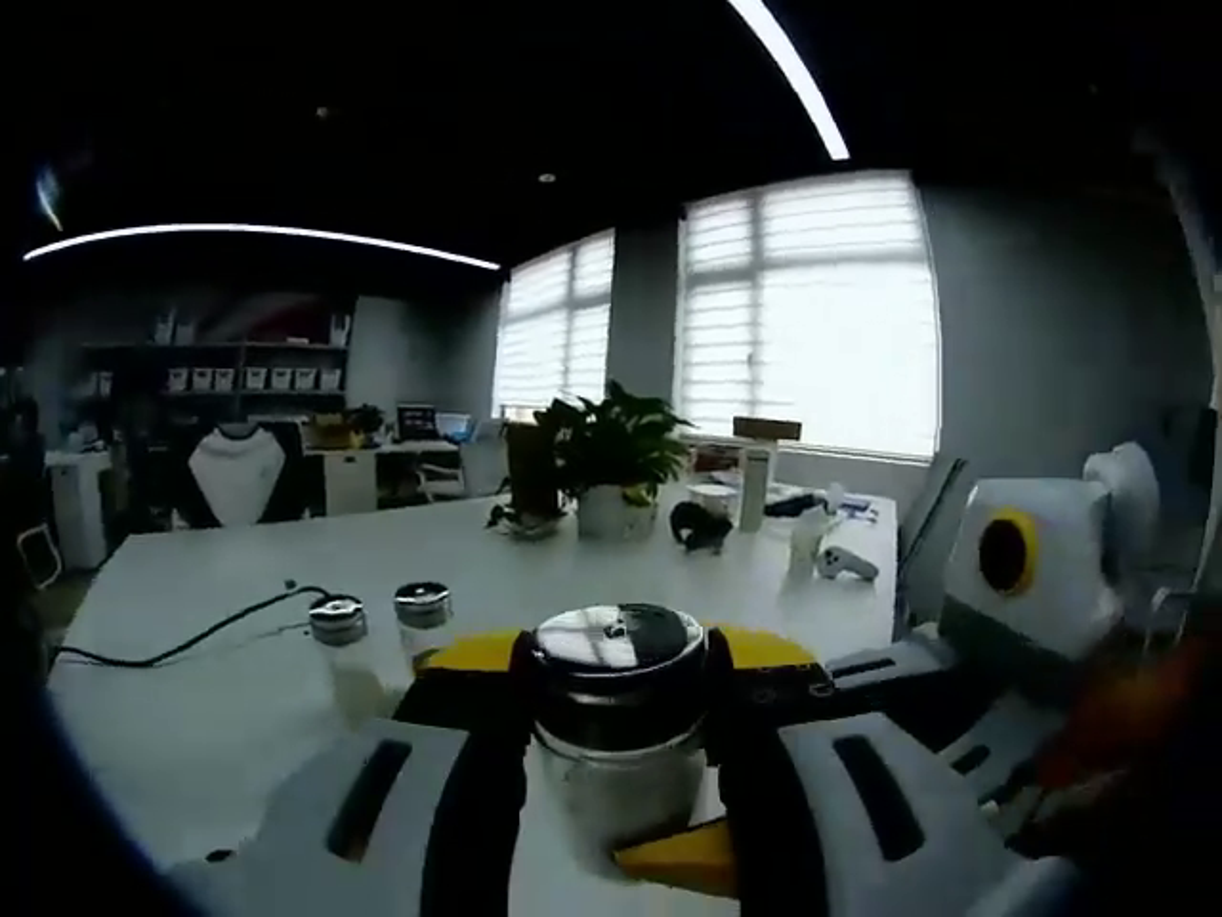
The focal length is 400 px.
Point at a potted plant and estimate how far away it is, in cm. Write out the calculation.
Location: (617, 449)
Edge pixels: (604, 399), (648, 531)
Size in the image = √((648 − 604)² + (531 − 399)²) = 139 px
True size ≈ 32.8 cm
Distance = focal length × true size ÷ size in the image = 400 × 32.8 ÷ 139 = 94.4 cm
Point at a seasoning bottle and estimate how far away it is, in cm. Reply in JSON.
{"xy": [422, 602], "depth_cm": 30.3}
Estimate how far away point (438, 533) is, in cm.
86.2
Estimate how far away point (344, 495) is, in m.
2.240
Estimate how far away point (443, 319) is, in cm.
500.8
